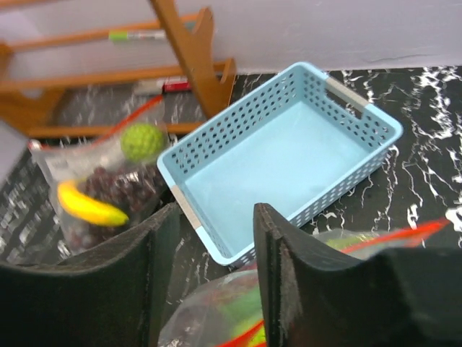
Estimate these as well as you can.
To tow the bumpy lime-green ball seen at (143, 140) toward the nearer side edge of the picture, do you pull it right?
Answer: No
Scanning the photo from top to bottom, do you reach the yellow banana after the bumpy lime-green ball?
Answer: Yes
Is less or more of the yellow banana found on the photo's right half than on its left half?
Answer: Less
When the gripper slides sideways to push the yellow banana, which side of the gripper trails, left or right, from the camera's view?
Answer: Right
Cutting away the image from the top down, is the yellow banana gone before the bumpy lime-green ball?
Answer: No
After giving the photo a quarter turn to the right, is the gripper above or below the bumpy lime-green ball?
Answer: Below
